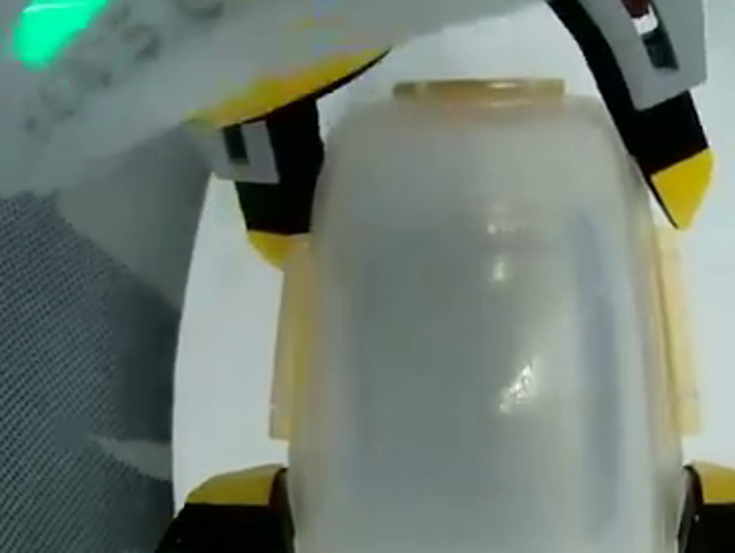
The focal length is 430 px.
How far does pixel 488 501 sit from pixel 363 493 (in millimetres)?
34

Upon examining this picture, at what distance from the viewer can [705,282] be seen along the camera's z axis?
0.511ft

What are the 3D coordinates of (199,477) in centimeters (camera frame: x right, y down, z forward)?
(-9.2, 10.0, 19.2)

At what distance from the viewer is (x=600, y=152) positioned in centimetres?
12.4

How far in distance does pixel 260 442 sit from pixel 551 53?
276mm

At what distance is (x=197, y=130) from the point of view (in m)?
0.11

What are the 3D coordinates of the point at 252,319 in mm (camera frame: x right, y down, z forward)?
(-59, 21, 212)

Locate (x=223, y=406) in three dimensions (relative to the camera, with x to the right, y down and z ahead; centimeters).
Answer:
(-7.5, 6.3, 20.1)

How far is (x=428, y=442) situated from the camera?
10.9 cm

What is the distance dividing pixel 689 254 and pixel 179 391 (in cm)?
27.0

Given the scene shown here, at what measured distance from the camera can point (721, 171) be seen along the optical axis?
6.70 inches

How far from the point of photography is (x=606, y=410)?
10.0 centimetres

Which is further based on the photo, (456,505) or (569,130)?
(569,130)

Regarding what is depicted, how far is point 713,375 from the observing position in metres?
0.14

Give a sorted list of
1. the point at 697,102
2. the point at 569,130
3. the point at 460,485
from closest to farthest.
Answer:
the point at 460,485 → the point at 569,130 → the point at 697,102

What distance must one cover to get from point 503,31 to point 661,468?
0.27 m

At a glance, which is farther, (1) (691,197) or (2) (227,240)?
(2) (227,240)

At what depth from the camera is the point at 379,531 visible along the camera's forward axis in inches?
4.04

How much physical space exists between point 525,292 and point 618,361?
0.112 feet

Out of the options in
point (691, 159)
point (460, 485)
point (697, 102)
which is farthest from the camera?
point (697, 102)

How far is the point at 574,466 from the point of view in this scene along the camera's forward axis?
9.7cm

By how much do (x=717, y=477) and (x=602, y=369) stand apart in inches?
1.82

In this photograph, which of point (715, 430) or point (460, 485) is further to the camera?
point (715, 430)
